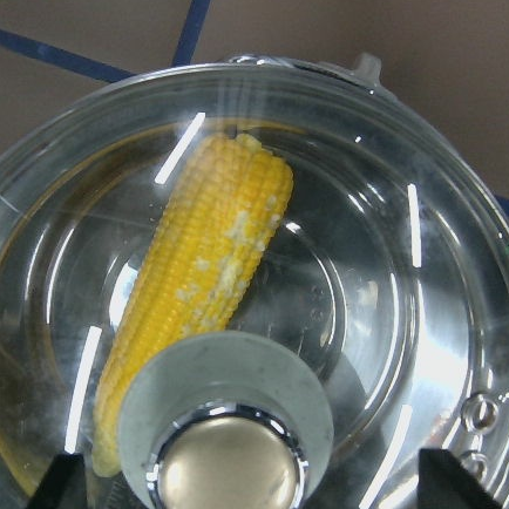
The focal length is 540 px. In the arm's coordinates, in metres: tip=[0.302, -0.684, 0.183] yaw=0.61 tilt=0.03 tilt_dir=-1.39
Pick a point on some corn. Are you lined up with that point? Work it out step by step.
Corn: at (224, 209)
Where the gripper would land: (249, 465)
Gap right in the image ~ -0.004 m
Gap up in the image ~ 0.074 m
Image right, in the arm's axes = (cos(yaw), sin(yaw)) = (cos(0.61), sin(0.61)) = (0.820, 0.573)
Image up, in the arm's axes = (-sin(yaw), cos(yaw)) = (-0.573, 0.820)
Move = gap right * image right + gap up * image up = -0.004 * (0.820, 0.573) + 0.074 * (-0.573, 0.820) = (-0.046, 0.058) m
New position = tip + move = (0.302, -0.684) + (-0.046, 0.058) = (0.256, -0.626) m
Distance to move = sqrt((-0.046)**2 + 0.058**2) = 0.074 m
Lined up (within 0.02 m)? 0.074 >= 0.02, so no
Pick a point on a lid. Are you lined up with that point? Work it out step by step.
Lid: at (391, 282)
Where the gripper would land: (249, 465)
Gap right in the image ~ 0.076 m
Gap up in the image ~ 0.037 m
Image right, in the arm's axes = (cos(yaw), sin(yaw)) = (cos(0.61), sin(0.61)) = (0.820, 0.573)
Image up, in the arm's axes = (-sin(yaw), cos(yaw)) = (-0.573, 0.820)
Move = gap right * image right + gap up * image up = 0.076 * (0.820, 0.573) + 0.037 * (-0.573, 0.820) = (0.041, 0.074) m
New position = tip + move = (0.302, -0.684) + (0.041, 0.074) = (0.343, -0.610) m
Distance to move = sqrt(0.041**2 + 0.074**2) = 0.085 m
Lined up (within 0.02 m)? 0.085 >= 0.02, so no
